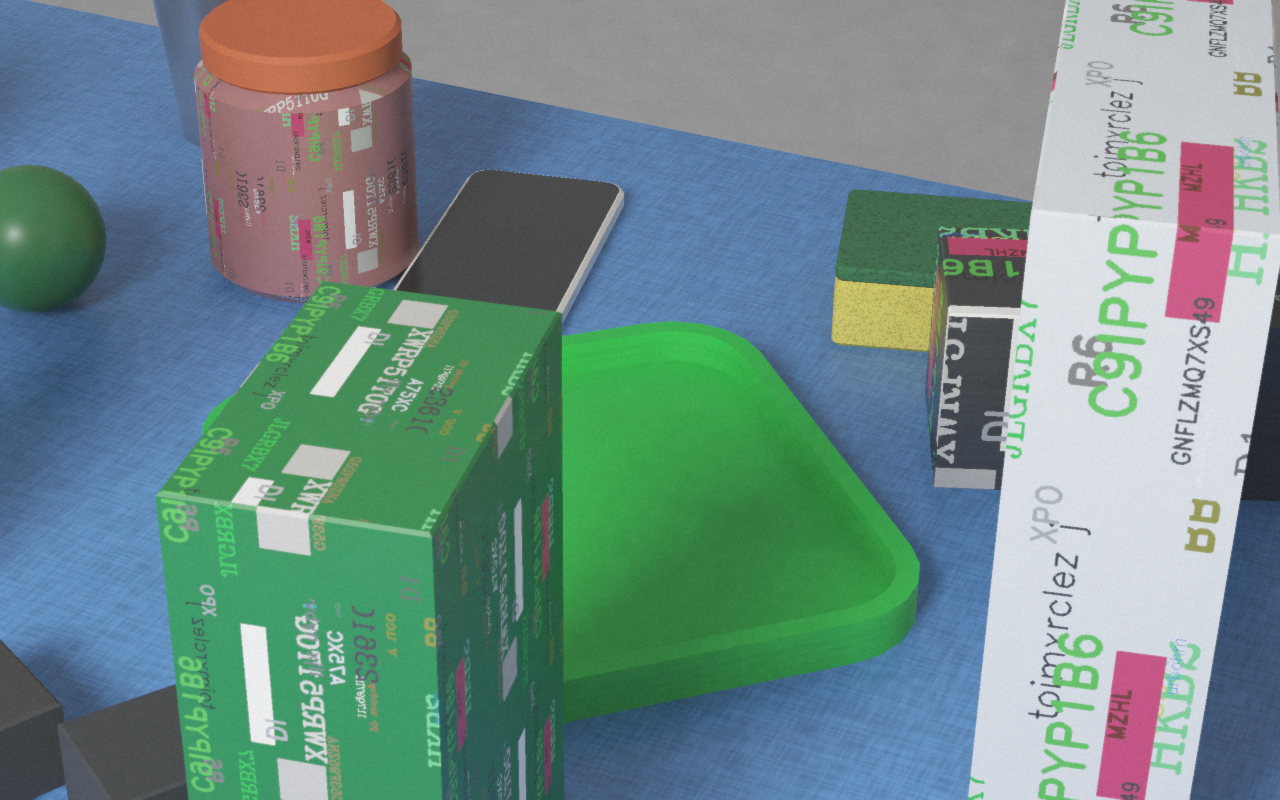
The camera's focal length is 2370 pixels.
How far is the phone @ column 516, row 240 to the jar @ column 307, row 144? 4.3 inches
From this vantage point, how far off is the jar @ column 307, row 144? 35.1 inches
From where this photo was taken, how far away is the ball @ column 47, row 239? 35.0 inches
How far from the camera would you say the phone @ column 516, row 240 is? 37.9 inches
